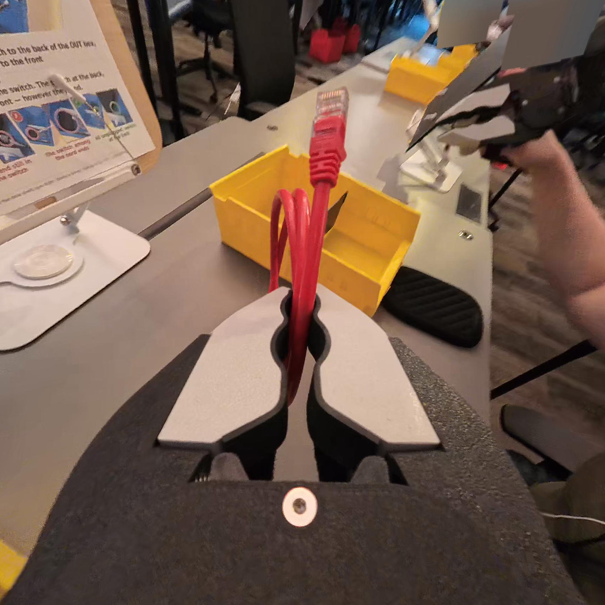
**Compute the depth of pixel (105, 249) in camera coordinates. Measure in inches.**
16.7 in

**For the log: distance between pixel (105, 249) and pixel (311, 300)? Measure in inches.**
17.2 in

**What's the camera depth reading for pixel (549, 271)? Measure in inches.**
20.1 in

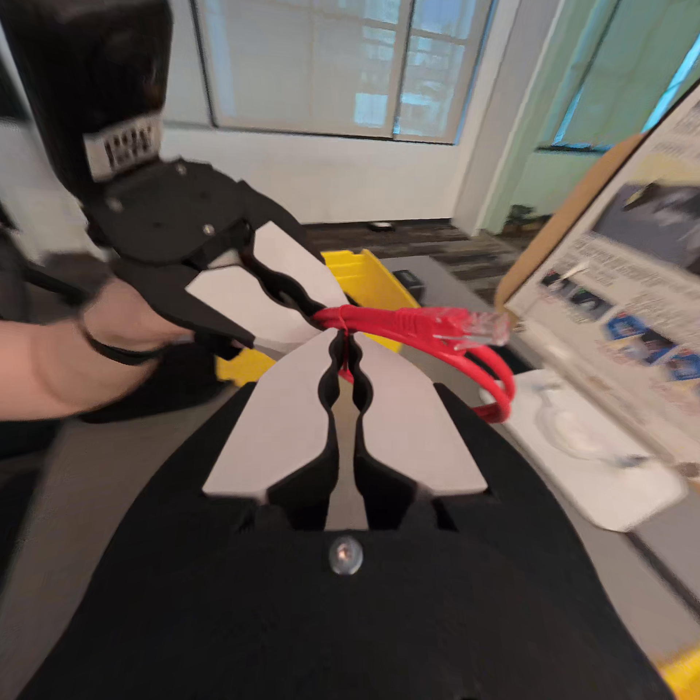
**Compute the depth of pixel (491, 213) in camera coordinates. Measure in inches.**
131.5 in

**For the log: distance between pixel (107, 38) and pixel (417, 197)? Measure in inches.**
137.4 in

**What's the camera depth reading for pixel (498, 406)? Measure in inches.**
5.8 in

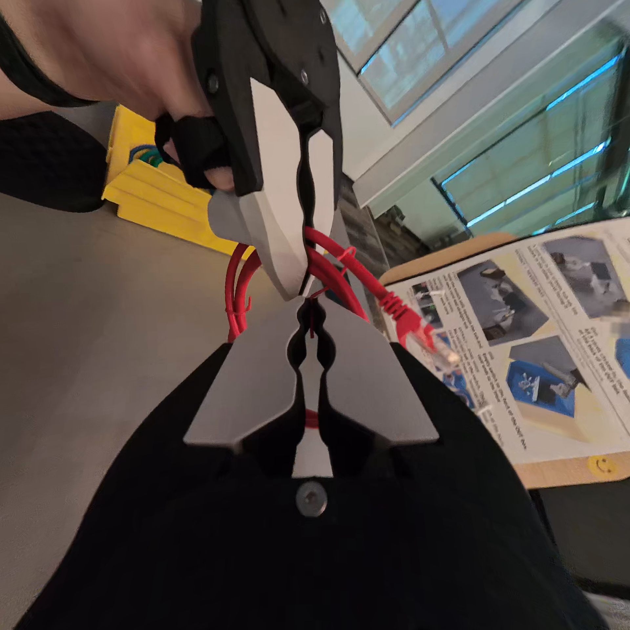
**Compute the depth of pixel (537, 44) in camera coordinates. Measure in inches.**
91.2 in

**For the log: distance between pixel (518, 141) and pixel (537, 44)? Measure in inches.**
59.5 in

**What's the camera depth reading for pixel (423, 152)? Measure in inches.**
115.1 in

